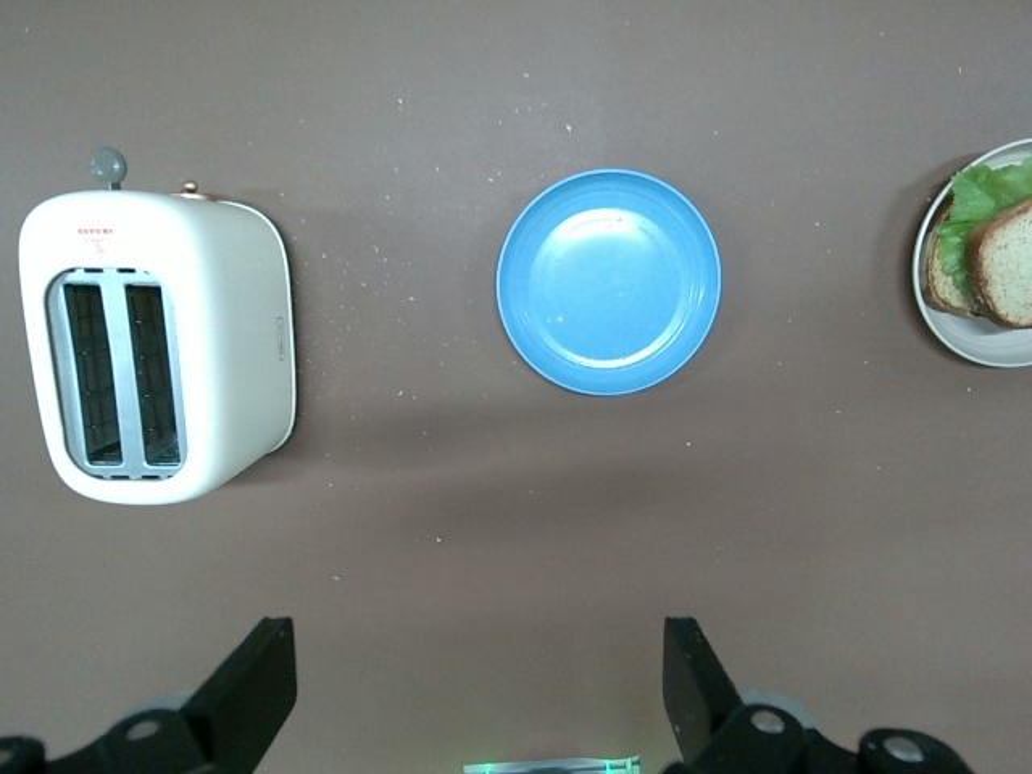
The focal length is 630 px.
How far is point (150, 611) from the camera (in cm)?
64.7
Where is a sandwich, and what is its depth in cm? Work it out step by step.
Pixel: (976, 257)
Edges: (976, 165), (976, 315)
Size in pixels = 315 - 165 = 150 px
Real size ≈ 12.9 cm
Distance = focal length · real size / size in pixels = 630 · 12.9 / 150 = 54.2 cm
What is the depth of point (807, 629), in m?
0.65
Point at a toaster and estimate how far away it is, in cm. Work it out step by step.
Pixel: (155, 294)
Edges: (144, 192), (182, 501)
Size in pixels = √((182 - 144)² + (501 - 192)²) = 311 px
Real size ≈ 21.5 cm
Distance = focal length · real size / size in pixels = 630 · 21.5 / 311 = 43.6 cm
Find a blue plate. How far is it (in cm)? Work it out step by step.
Pixel: (610, 258)
Edges: (608, 170), (608, 394)
Size in pixels = 394 - 170 = 224 px
Real size ≈ 19.8 cm
Distance = focal length · real size / size in pixels = 630 · 19.8 / 224 = 55.7 cm
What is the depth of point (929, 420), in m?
0.61
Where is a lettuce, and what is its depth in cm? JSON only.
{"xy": [984, 189], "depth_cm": 52.9}
